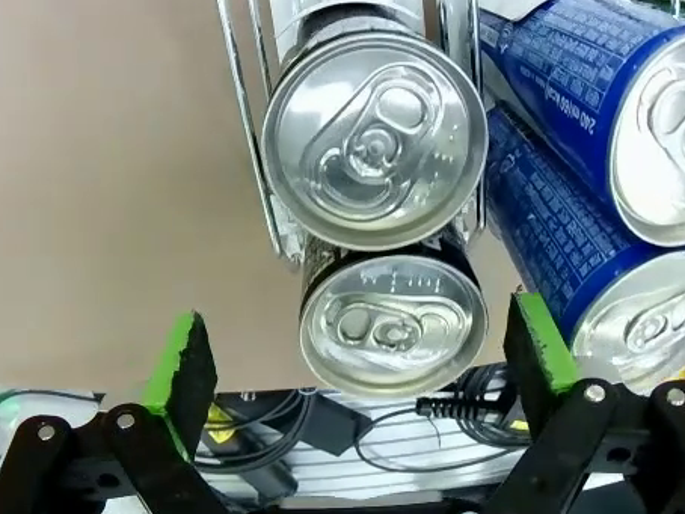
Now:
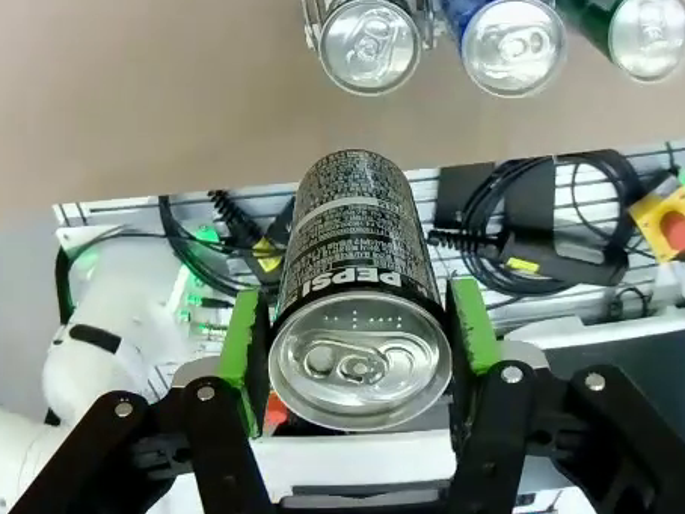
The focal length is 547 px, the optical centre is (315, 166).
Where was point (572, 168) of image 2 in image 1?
hidden
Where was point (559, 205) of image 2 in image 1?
hidden
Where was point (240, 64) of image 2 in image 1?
[168, 245]
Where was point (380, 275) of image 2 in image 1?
moved
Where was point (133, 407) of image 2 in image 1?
on the gripper
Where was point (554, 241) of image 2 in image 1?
hidden
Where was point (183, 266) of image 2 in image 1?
hidden
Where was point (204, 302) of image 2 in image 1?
hidden
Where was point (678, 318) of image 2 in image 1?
out of view
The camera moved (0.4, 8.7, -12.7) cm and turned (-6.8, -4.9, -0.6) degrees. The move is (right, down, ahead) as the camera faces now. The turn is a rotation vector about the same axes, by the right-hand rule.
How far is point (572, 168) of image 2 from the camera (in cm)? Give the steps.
Same point in image 1: hidden, so can't triangulate
Estimated depth ≈ 59.0 cm
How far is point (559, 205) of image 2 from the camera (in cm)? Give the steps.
Same point in image 1: hidden, so can't triangulate
Estimated depth ≈ 61.5 cm
